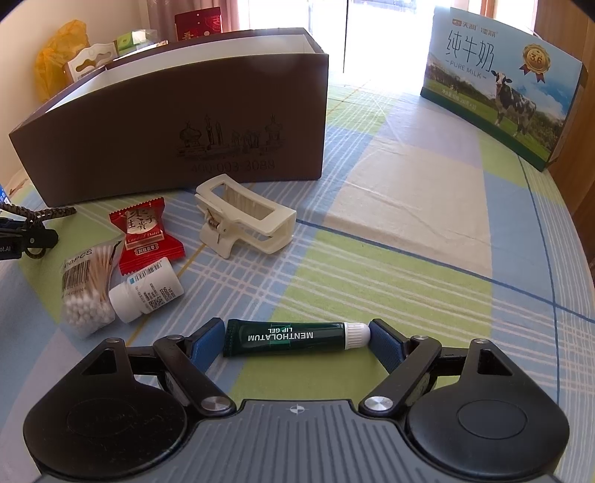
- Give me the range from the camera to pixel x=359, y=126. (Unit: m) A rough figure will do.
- 0.30 metres
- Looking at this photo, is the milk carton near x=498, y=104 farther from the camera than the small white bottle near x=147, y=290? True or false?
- true
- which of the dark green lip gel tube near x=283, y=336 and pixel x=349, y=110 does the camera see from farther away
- pixel x=349, y=110
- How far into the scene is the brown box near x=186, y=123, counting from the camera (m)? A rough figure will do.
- 0.18 metres
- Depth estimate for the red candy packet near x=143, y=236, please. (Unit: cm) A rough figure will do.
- 17 centimetres
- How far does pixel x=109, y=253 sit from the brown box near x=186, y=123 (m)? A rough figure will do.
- 0.11 metres
